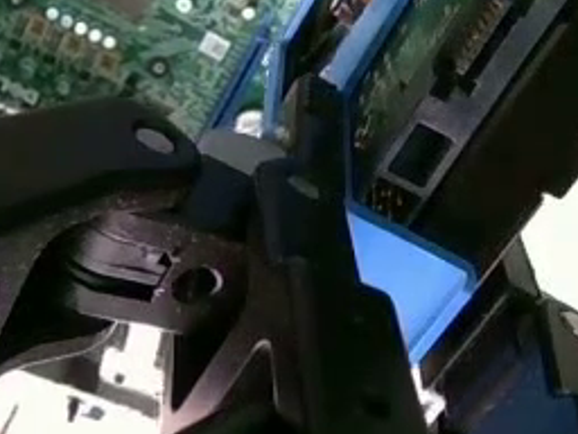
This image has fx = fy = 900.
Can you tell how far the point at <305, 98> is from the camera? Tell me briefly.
The depth is 147 millimetres.
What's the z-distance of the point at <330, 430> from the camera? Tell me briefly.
78 millimetres or so.
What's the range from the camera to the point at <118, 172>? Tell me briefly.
101 millimetres, roughly.
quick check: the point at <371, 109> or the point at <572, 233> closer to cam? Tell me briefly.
The point at <371, 109>, it seems.
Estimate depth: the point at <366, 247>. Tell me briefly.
That's 135 millimetres.
